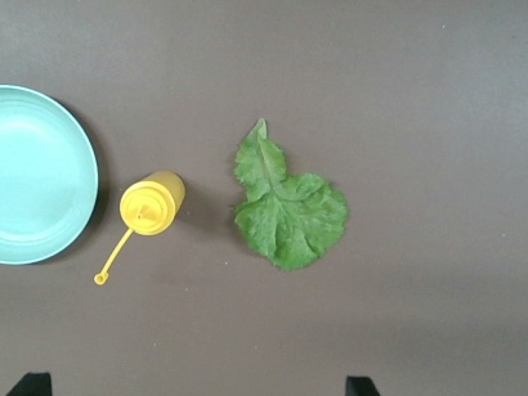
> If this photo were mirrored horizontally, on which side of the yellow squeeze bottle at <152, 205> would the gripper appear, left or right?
left
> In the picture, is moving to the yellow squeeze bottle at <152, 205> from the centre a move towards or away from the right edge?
away from
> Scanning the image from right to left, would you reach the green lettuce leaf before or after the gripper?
before
